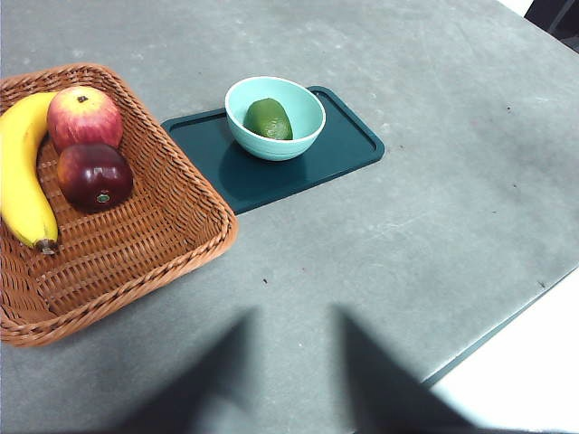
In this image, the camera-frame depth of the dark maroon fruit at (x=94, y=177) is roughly 14.5 inches.
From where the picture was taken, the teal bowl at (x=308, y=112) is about 20.1 inches away.
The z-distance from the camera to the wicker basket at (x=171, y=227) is 16.2 inches.
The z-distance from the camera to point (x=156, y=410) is 2.8 inches.
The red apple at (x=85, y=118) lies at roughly 15.4 inches from the camera.
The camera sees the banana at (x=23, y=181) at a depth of 14.4 inches.
